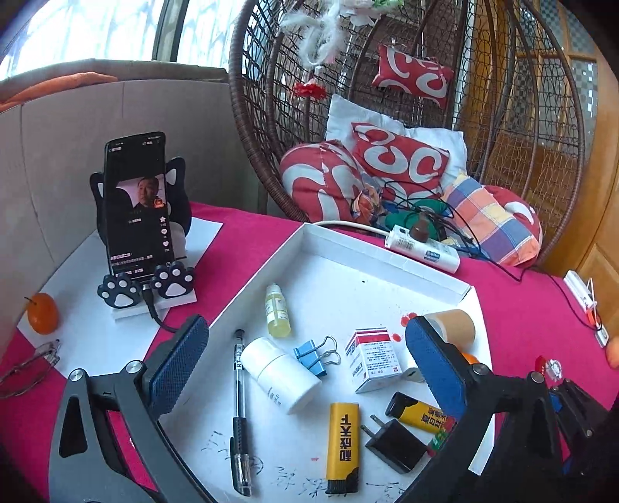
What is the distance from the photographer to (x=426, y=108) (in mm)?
776

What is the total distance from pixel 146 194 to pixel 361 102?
893 millimetres

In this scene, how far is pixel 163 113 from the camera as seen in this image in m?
0.351

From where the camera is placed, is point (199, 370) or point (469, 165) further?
point (469, 165)

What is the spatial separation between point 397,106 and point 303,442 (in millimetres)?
1063

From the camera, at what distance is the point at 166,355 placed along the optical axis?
72 mm

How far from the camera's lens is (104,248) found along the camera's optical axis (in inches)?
9.80

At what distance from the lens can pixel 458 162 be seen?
0.712 m

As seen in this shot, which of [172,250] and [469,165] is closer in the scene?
[172,250]

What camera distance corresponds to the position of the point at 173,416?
0.129m

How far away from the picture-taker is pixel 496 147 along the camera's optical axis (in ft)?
2.074

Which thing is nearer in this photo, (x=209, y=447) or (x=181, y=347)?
(x=181, y=347)

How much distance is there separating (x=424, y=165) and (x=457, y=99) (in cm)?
43.7

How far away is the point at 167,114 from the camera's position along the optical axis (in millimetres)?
364

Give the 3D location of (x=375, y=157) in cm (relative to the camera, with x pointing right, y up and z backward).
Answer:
(21.5, 30.0, -68.3)

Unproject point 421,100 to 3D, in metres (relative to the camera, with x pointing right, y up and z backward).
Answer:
(0.482, 0.641, -0.762)

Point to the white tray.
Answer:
[381, 248]

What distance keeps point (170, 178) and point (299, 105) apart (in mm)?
579
